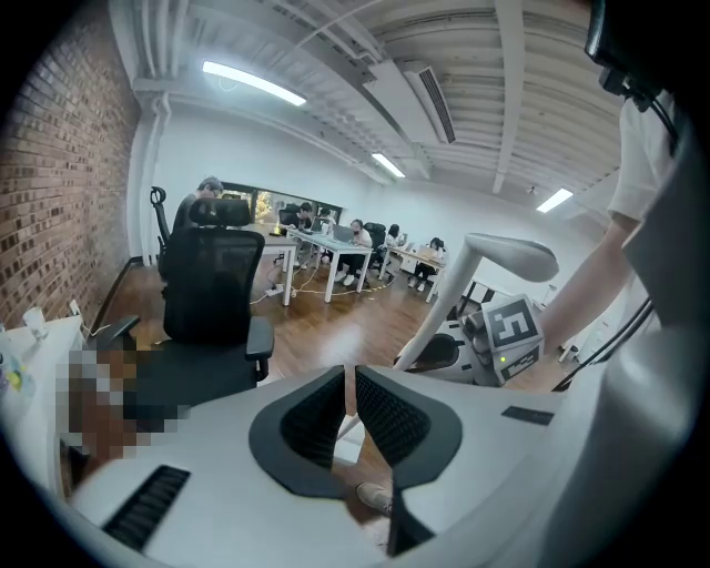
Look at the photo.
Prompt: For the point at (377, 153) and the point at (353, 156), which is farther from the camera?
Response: The point at (353, 156)

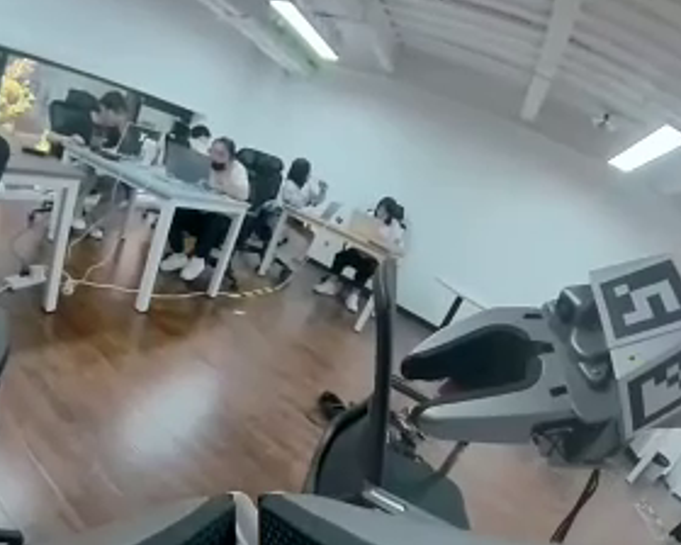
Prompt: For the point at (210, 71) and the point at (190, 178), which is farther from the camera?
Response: The point at (210, 71)

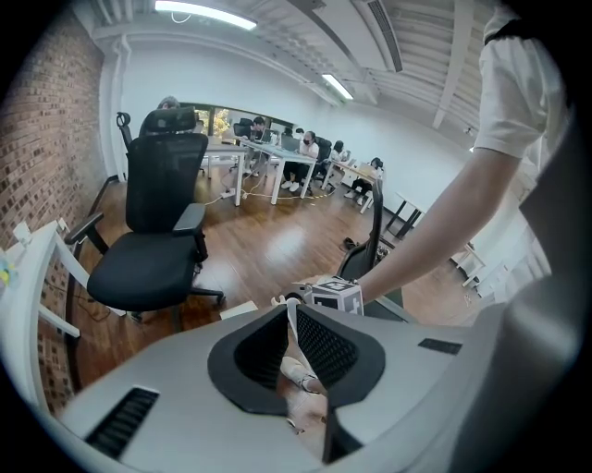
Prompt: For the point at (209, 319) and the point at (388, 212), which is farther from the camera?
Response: The point at (388, 212)

